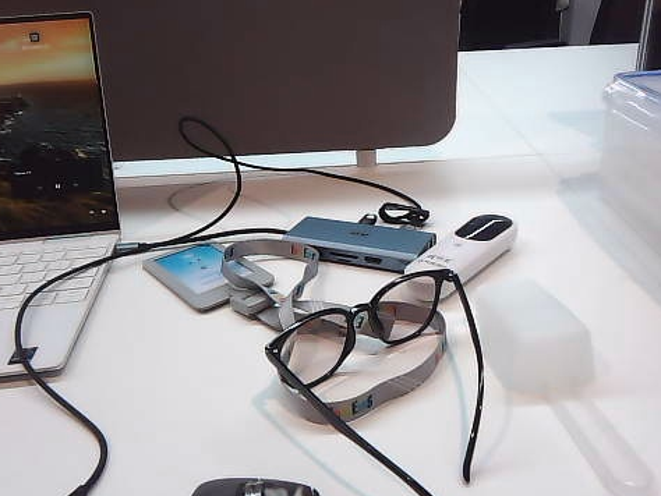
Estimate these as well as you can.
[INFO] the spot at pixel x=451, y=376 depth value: 381 millimeters
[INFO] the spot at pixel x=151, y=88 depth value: 705 millimeters
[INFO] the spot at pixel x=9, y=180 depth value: 583 millimeters
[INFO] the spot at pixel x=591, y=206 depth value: 604 millimeters
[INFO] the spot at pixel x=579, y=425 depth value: 336 millimeters
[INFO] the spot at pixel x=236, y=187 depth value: 710 millimeters
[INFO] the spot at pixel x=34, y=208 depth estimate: 586 millimeters
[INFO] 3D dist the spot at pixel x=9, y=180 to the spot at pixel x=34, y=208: 32 millimeters
